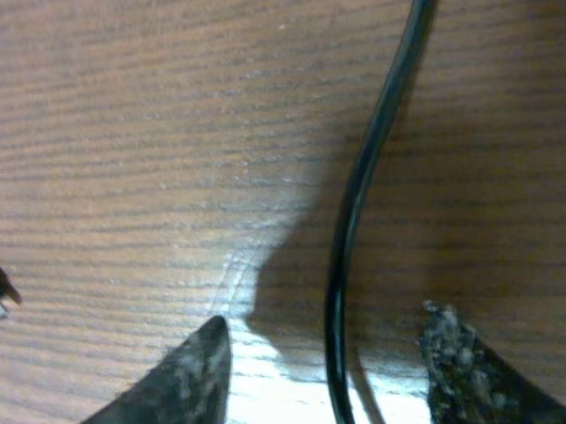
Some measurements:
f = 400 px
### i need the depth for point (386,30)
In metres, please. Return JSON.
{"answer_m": 0.091}

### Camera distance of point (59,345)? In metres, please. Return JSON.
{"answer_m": 0.134}

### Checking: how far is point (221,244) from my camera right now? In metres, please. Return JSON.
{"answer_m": 0.111}

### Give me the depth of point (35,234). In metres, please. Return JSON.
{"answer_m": 0.133}

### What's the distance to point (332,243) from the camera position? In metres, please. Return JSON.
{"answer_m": 0.101}

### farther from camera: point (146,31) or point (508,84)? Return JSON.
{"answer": "point (146,31)"}

